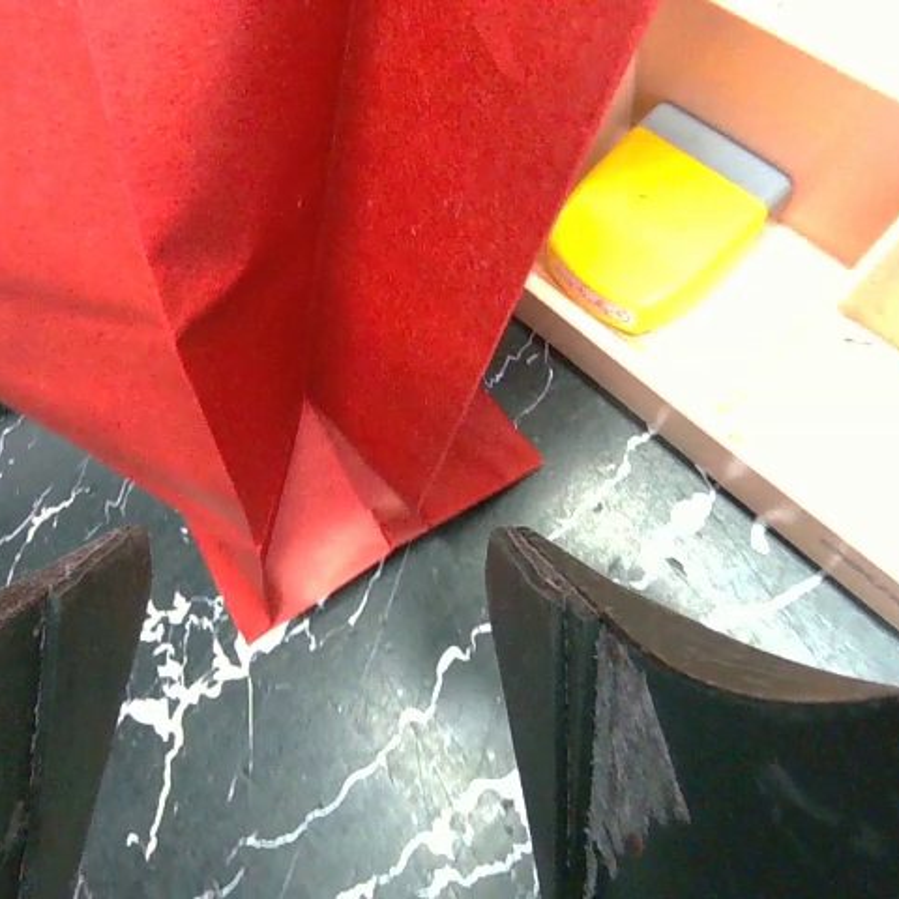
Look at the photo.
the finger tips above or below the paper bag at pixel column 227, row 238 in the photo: Below.
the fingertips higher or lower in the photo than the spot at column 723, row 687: Higher.
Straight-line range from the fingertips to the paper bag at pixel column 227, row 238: 6.0 cm.
